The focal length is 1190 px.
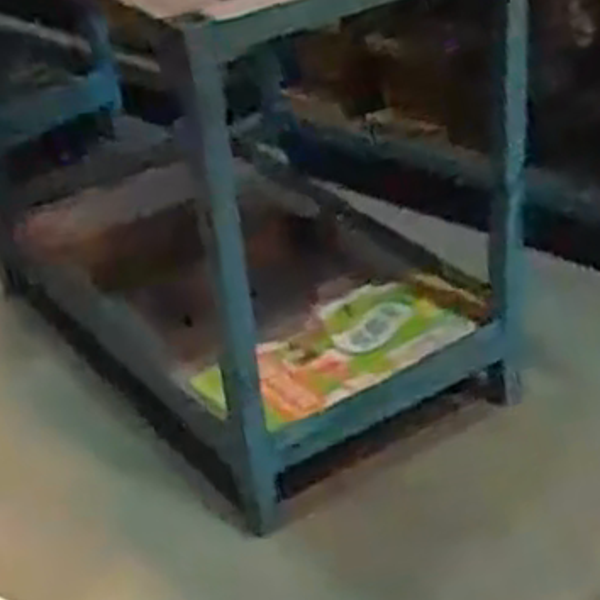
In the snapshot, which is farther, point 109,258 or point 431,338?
point 109,258

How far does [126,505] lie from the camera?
83.52 inches

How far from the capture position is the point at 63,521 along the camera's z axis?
7.216 feet

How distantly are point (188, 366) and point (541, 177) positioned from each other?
30.63 inches

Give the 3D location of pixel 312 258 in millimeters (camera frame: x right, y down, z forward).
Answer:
(24, -75, 2172)

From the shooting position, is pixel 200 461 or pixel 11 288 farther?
pixel 11 288

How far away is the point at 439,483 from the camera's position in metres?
1.804

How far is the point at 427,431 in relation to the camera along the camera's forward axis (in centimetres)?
181.0

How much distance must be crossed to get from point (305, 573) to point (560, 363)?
1.681 feet

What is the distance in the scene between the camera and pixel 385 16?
2.452m

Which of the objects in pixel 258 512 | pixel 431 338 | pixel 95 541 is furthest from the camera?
pixel 95 541

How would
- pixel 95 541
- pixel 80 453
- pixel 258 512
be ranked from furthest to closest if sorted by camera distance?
pixel 80 453 → pixel 95 541 → pixel 258 512

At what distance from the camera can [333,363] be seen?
175.4 cm

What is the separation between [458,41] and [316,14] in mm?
297

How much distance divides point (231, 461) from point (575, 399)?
0.562 meters

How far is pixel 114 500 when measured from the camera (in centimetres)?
215.1

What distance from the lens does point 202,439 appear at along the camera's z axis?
1.699 m

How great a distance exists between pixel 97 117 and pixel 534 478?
1566mm

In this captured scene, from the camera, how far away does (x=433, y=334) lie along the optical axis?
70.56 inches

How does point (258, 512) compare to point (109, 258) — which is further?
point (109, 258)

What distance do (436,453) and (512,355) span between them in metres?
0.192

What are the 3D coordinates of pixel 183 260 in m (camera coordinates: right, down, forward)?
(-0.186, -0.063, 1.933)

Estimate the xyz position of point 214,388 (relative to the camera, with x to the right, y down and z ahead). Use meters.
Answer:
(-0.117, 0.122, 1.633)
